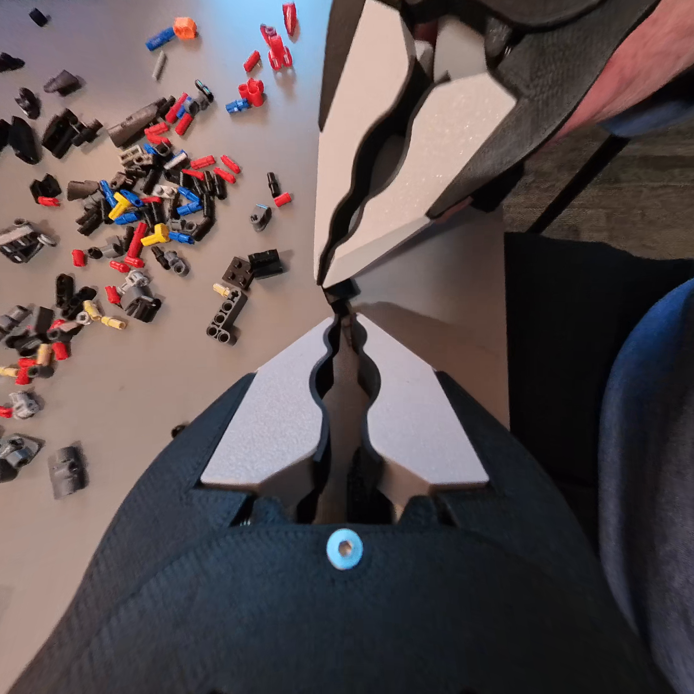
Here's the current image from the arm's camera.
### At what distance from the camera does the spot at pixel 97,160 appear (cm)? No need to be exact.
20

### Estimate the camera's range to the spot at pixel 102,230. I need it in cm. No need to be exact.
19

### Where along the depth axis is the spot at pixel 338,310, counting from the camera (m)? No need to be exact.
0.16

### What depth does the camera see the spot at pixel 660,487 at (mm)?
157

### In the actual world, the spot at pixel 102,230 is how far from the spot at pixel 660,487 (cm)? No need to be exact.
36

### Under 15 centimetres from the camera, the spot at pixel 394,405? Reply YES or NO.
YES

